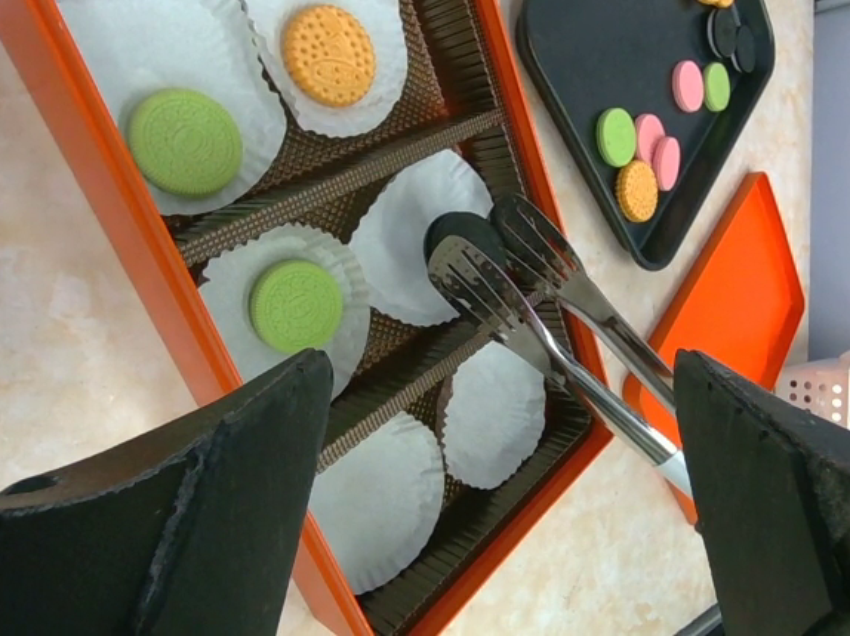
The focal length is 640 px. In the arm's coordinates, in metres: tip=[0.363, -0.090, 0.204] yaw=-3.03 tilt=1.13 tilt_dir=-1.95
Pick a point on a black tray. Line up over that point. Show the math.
Black tray: pixel (612, 22)
Where the gripper would land: (200, 340)
Error right in the image ≈ 0.298 m
Error up in the image ≈ 0.239 m
Image right, in the arm's axes = (cos(yaw), sin(yaw)) = (cos(-3.03), sin(-3.03)) = (-0.994, -0.111)
Image up, in the arm's axes = (-sin(yaw), cos(yaw)) = (0.111, -0.994)
Move = error right · image right + error up · image up = 0.298 · (-0.994, -0.111) + 0.239 · (0.111, -0.994) = (-0.270, -0.271) m
New position = tip + move = (0.363, -0.090) + (-0.270, -0.271) = (0.093, -0.361) m
Distance to move = √((-0.270)² + (-0.271)²) = 0.383 m
Lined up before the move (within 0.02 m)? 0.383 ≥ 0.02, so no
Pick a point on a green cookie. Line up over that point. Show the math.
Green cookie: pixel (185, 144)
Where the gripper would land: (200, 340)
Error right in the image ≈ -0.015 m
Error up in the image ≈ 0.082 m
Image right, in the arm's axes = (cos(yaw), sin(yaw)) = (cos(-3.03), sin(-3.03)) = (-0.994, -0.111)
Image up, in the arm's axes = (-sin(yaw), cos(yaw)) = (0.111, -0.994)
Move = error right · image right + error up · image up = -0.015 · (-0.994, -0.111) + 0.082 · (0.111, -0.994) = (0.024, -0.080) m
New position = tip + move = (0.363, -0.090) + (0.024, -0.080) = (0.387, -0.170) m
Distance to move = √(0.024² + (-0.080)²) = 0.084 m
Lined up before the move (within 0.02 m)? 0.084 ≥ 0.02, so no
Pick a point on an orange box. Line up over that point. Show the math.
Orange box: pixel (33, 33)
Where the gripper would land: (200, 340)
Error right in the image ≈ -0.072 m
Error up in the image ≈ 0.102 m
Image right, in the arm's axes = (cos(yaw), sin(yaw)) = (cos(-3.03), sin(-3.03)) = (-0.994, -0.111)
Image up, in the arm's axes = (-sin(yaw), cos(yaw)) = (0.111, -0.994)
Move = error right · image right + error up · image up = -0.072 · (-0.994, -0.111) + 0.102 · (0.111, -0.994) = (0.083, -0.093) m
New position = tip + move = (0.363, -0.090) + (0.083, -0.093) = (0.446, -0.183) m
Distance to move = √(0.083² + (-0.093)²) = 0.125 m
Lined up before the move (within 0.02 m)? 0.125 ≥ 0.02, so no
